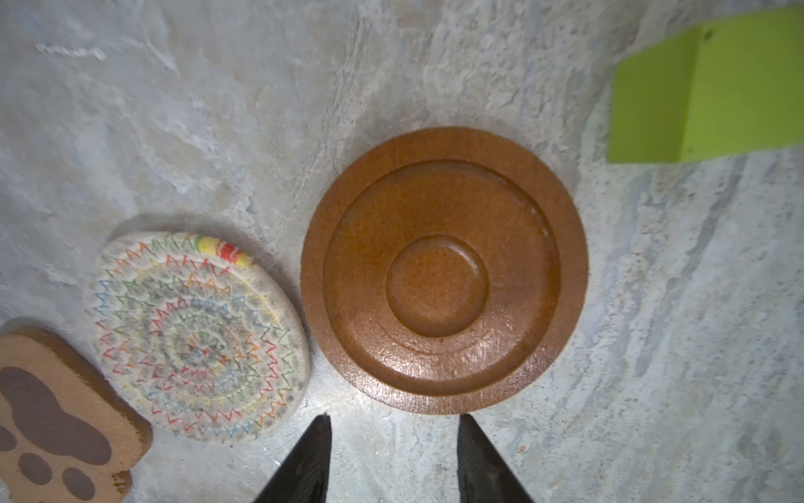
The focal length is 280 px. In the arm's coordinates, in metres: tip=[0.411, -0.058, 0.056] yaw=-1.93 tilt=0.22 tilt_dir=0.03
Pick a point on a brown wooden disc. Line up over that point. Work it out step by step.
Brown wooden disc: pixel (445, 254)
Going straight down, the gripper lands at: (398, 363)
Gap right in the image ≈ 0.018 m
Gap up in the image ≈ 0.048 m
Image right, in the arm's axes = (cos(yaw), sin(yaw)) = (cos(-1.93), sin(-1.93)) = (-0.352, -0.936)
Image up, in the arm's axes = (-sin(yaw), cos(yaw)) = (0.936, -0.352)
Move = gap right × image right + gap up × image up = 0.018 × (-0.352, -0.936) + 0.048 × (0.936, -0.352) = (0.039, -0.034) m
Goal = tip + move = (0.411, -0.058) + (0.039, -0.034) = (0.450, -0.092) m
Distance to move = √(0.039² + (-0.034)²) = 0.052 m
Lined up already (within 0.02 m)? 0.052 ≥ 0.02, so no
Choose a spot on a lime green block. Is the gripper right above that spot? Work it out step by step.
Lime green block: pixel (707, 98)
Going straight down, the gripper lands at: (398, 363)
Gap right in the image ≈ 0.078 m
Gap up in the image ≈ 0.093 m
Image right, in the arm's axes = (cos(yaw), sin(yaw)) = (cos(-1.93), sin(-1.93)) = (-0.352, -0.936)
Image up, in the arm's axes = (-sin(yaw), cos(yaw)) = (0.936, -0.352)
Move = gap right × image right + gap up × image up = 0.078 × (-0.352, -0.936) + 0.093 × (0.936, -0.352) = (0.060, -0.106) m
Goal = tip + move = (0.411, -0.058) + (0.060, -0.106) = (0.471, -0.164) m
Distance to move = √(0.060² + (-0.106)²) = 0.122 m
Lined up (within 0.02 m)? 0.122 ≥ 0.02, so no
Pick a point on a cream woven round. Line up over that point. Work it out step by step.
Cream woven round: pixel (199, 338)
Going straight down, the gripper lands at: (398, 363)
Gap right in the image ≈ -0.096 m
Gap up in the image ≈ 0.007 m
Image right, in the arm's axes = (cos(yaw), sin(yaw)) = (cos(-1.93), sin(-1.93)) = (-0.352, -0.936)
Image up, in the arm's axes = (-sin(yaw), cos(yaw)) = (0.936, -0.352)
Move = gap right × image right + gap up × image up = -0.096 × (-0.352, -0.936) + 0.007 × (0.936, -0.352) = (0.040, 0.087) m
Goal = tip + move = (0.411, -0.058) + (0.040, 0.087) = (0.451, 0.029) m
Distance to move = √(0.040² + 0.087²) = 0.096 m
Lined up already (within 0.02 m)? 0.096 ≥ 0.02, so no
